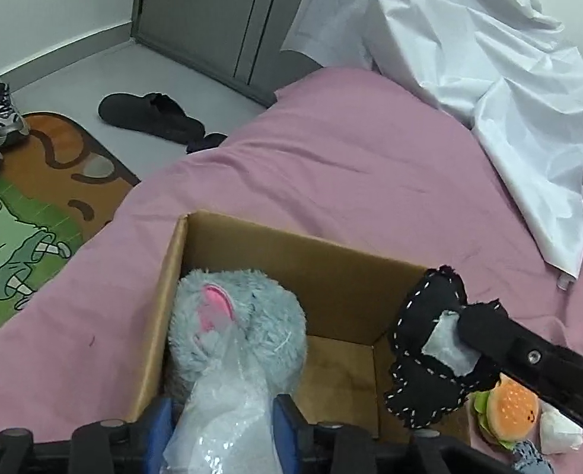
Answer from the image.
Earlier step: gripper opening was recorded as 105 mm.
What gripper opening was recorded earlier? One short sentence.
The recorded gripper opening was 105 mm.
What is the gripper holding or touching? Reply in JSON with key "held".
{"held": "clear plastic bag or wrapper"}
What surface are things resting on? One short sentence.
They are resting on a surface covered with pink fabric.
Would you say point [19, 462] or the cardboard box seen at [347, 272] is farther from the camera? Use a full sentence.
As for point [19, 462] and the cardboard box seen at [347, 272], the farther away is the cardboard box seen at [347, 272].
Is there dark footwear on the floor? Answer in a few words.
Yes, there is.
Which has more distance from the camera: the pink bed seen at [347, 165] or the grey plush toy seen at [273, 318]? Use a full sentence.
Looking at the grey plush toy seen at [273, 318] and the pink bed seen at [347, 165], the one further back is the pink bed.
